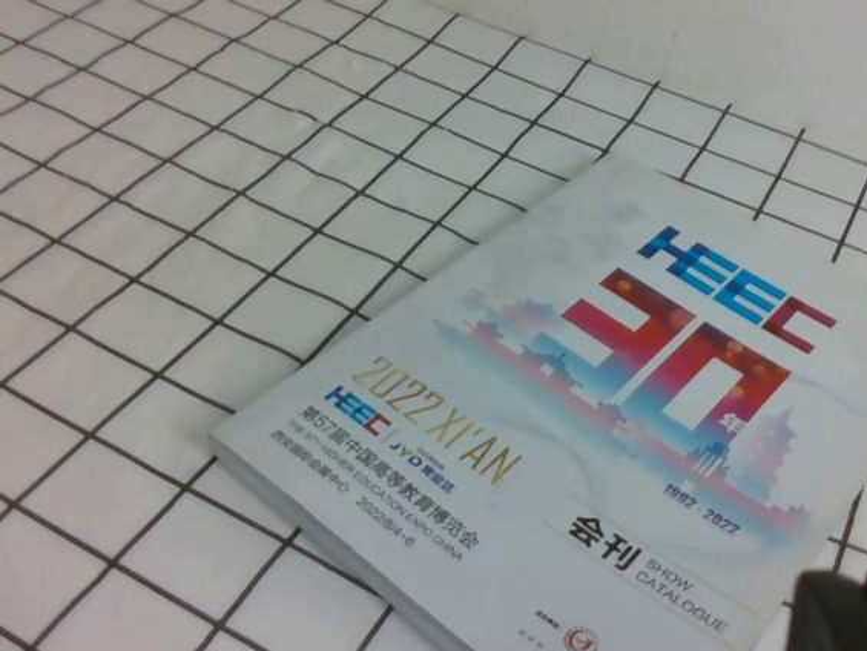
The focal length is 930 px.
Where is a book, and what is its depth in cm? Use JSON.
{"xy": [588, 453], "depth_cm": 38.8}
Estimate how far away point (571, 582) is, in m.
0.346
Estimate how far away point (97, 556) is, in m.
0.351
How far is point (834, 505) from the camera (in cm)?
38.8
